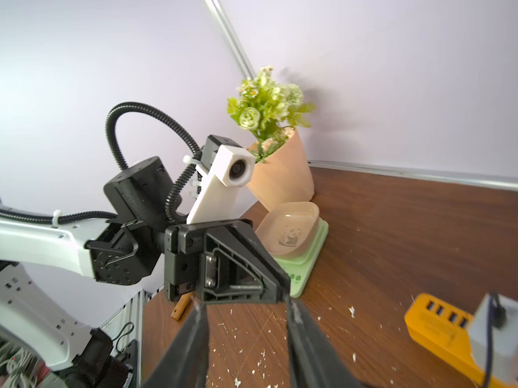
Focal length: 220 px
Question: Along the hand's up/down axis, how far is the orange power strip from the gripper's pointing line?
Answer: Move 148 mm down.

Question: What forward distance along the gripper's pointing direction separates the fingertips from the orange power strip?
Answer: Something like 103 mm.

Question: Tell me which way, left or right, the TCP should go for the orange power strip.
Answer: Right, as far as I can tell.

